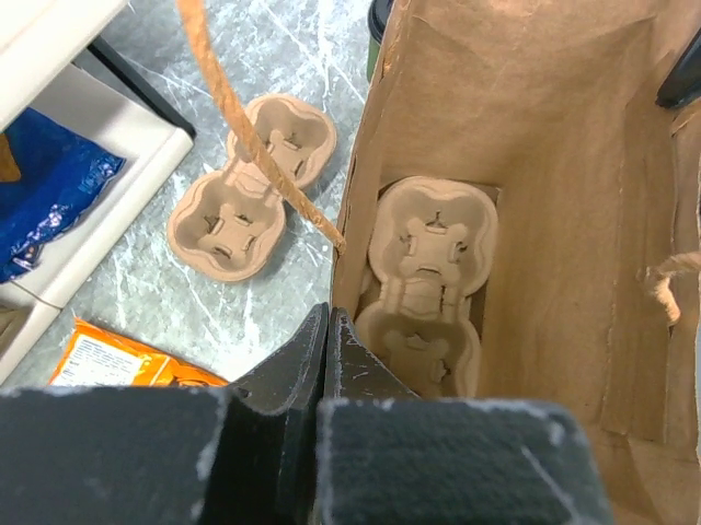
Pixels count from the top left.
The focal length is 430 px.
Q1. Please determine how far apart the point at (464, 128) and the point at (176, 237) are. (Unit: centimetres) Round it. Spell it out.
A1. twenty-nine centimetres

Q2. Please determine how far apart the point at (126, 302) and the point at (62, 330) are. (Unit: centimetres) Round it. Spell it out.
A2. seven centimetres

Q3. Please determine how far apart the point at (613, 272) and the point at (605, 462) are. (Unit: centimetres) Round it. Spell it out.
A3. eight centimetres

